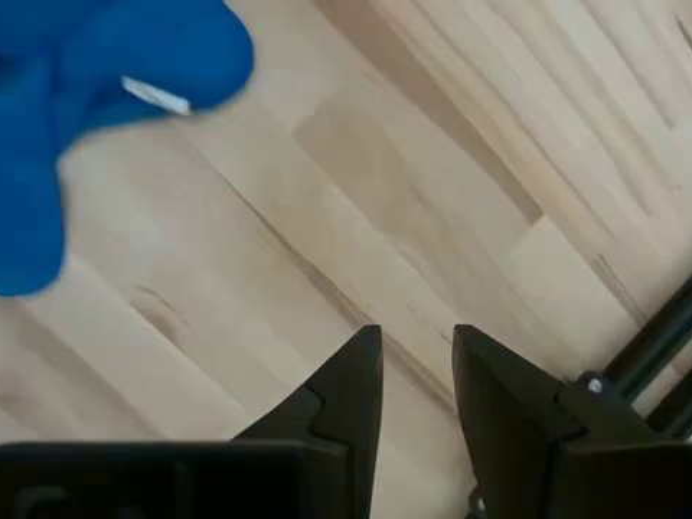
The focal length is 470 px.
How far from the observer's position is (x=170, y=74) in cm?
27.3

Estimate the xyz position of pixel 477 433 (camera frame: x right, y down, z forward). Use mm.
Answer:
(25, 32, 85)

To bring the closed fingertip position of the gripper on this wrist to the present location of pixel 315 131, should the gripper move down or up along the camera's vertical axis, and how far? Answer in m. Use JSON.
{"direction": "up", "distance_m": 0.098}

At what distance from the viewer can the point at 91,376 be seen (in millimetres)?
282

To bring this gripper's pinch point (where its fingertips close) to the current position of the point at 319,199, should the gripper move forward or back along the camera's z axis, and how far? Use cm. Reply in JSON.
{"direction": "forward", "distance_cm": 18.4}

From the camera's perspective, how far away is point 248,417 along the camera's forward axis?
0.296 m

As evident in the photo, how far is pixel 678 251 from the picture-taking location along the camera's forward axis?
326 millimetres

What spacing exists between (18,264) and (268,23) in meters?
0.196

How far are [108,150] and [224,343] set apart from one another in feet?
0.428

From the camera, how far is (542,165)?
309mm

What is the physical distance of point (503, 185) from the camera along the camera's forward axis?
30.6cm

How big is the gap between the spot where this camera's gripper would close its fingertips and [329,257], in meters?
0.191

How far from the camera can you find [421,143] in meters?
0.298

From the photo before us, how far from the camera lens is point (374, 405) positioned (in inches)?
3.41

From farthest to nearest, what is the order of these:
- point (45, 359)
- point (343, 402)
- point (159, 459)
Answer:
point (45, 359), point (343, 402), point (159, 459)

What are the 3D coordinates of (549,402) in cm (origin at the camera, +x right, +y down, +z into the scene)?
(3.0, 2.1, 6.5)

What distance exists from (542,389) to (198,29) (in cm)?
28.0

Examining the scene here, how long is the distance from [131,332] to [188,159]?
10.8 cm

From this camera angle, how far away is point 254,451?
0.036m

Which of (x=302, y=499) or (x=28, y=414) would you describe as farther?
(x=28, y=414)

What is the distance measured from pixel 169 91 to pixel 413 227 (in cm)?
16.5

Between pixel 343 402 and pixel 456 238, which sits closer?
pixel 343 402

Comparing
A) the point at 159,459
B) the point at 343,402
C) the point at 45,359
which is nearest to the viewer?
the point at 159,459

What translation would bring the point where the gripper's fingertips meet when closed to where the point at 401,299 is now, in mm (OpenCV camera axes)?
(18, 7, 195)

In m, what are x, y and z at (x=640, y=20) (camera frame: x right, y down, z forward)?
(0.207, -0.167, 0.309)

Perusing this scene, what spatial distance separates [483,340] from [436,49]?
256 millimetres
